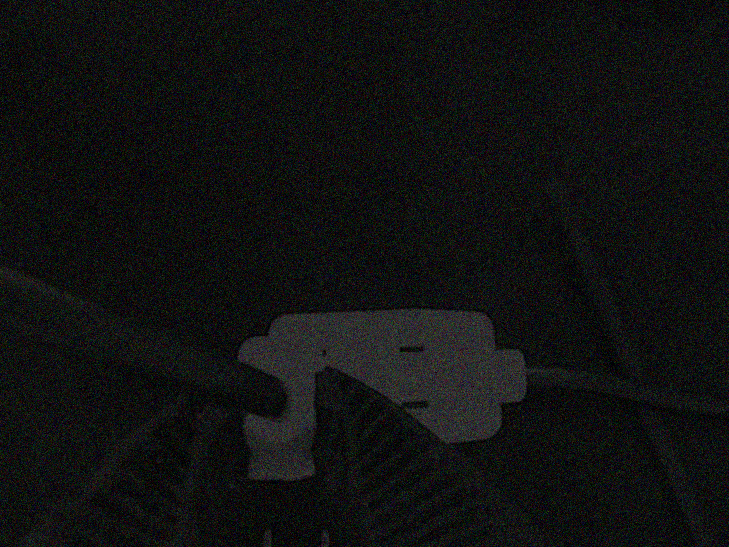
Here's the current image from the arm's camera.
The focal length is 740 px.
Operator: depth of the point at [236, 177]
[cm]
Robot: 18.4
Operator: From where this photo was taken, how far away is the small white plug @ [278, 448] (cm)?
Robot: 12.0
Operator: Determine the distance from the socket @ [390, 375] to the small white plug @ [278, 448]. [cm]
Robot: 4.5
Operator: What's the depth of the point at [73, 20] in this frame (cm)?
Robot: 19.1
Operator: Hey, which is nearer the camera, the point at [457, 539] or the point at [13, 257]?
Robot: point at [457, 539]
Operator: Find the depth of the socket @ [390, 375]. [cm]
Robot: 16.0
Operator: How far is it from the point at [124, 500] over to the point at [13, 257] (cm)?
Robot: 10.3
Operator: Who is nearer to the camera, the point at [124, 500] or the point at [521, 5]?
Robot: point at [124, 500]
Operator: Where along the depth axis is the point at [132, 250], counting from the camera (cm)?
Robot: 17.9
